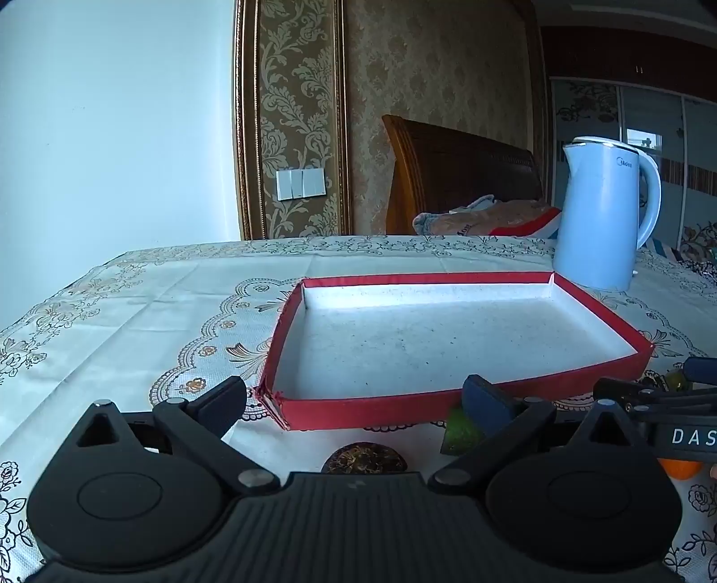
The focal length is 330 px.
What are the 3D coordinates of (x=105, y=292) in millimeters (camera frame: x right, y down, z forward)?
(-404, -10, 434)

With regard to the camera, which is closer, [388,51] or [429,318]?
[429,318]

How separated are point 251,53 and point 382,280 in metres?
0.825

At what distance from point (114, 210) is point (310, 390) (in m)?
0.818

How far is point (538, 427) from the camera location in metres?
0.074

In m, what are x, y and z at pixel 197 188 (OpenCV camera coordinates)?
(-0.427, -0.299, 0.810)

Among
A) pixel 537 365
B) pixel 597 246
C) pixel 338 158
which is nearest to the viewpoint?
pixel 537 365

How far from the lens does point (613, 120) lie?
231.4cm

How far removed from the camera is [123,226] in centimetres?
73.0

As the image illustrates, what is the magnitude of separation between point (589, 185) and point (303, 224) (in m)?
0.822

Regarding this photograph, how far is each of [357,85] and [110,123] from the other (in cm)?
86.3

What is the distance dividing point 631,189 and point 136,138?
3.506 ft

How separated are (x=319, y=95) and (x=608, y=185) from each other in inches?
34.86

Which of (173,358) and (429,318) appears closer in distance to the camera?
(173,358)

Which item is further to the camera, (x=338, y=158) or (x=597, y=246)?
(x=338, y=158)

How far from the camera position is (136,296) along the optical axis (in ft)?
1.353

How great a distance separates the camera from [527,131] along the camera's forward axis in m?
2.265

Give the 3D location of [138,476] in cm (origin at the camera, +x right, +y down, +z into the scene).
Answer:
(-4.5, 3.7, 5.2)

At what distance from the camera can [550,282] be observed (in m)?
0.371

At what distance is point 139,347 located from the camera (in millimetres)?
290

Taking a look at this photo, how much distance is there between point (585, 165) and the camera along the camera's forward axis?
0.386m

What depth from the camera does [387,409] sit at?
0.191m

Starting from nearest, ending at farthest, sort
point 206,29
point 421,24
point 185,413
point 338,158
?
point 185,413 → point 206,29 → point 338,158 → point 421,24
